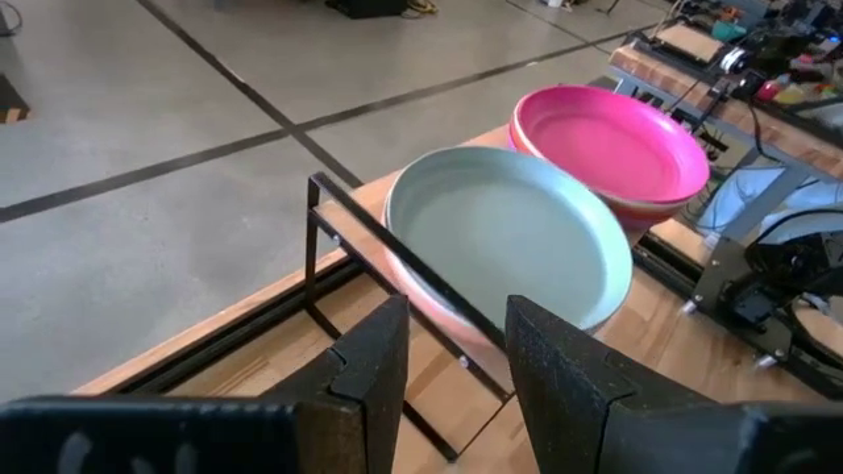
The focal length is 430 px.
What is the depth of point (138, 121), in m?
1.919
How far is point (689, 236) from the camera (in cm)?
69.3
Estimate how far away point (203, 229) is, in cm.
156.8
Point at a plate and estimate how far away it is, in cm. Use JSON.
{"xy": [505, 224], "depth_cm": 34.3}
